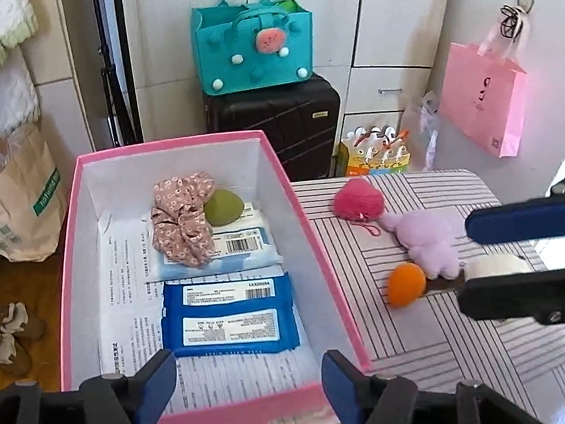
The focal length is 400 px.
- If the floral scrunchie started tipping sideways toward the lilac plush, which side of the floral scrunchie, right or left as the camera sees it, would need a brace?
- right
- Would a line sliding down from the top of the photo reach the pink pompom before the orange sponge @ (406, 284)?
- yes
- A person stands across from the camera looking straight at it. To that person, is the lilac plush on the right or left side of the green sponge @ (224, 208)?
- left
